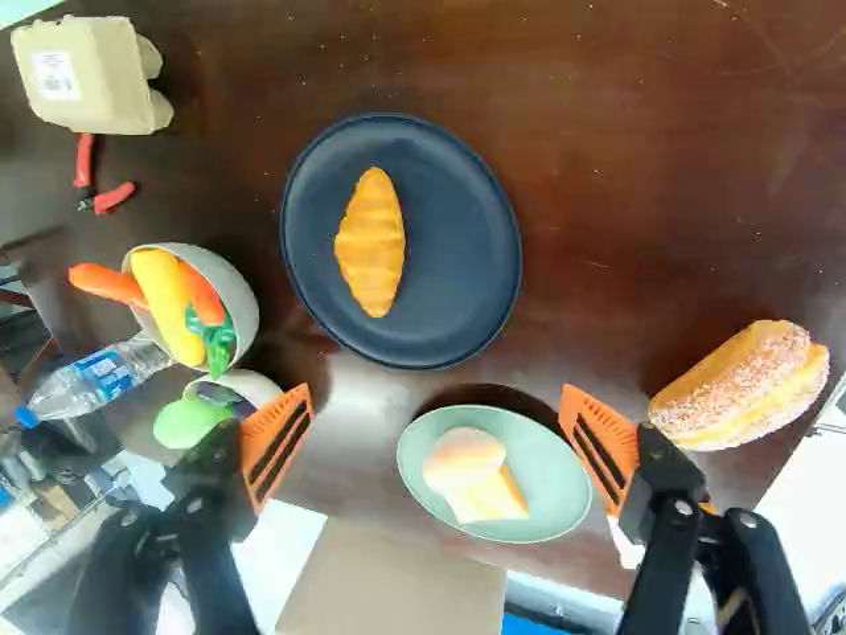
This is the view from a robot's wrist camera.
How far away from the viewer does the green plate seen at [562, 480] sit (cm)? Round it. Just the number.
39
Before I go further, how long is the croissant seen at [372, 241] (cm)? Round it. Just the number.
14
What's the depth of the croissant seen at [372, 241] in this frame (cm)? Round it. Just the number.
28
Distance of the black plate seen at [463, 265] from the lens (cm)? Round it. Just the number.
31
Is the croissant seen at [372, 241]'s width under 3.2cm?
no
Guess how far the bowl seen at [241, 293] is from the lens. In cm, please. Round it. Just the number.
36
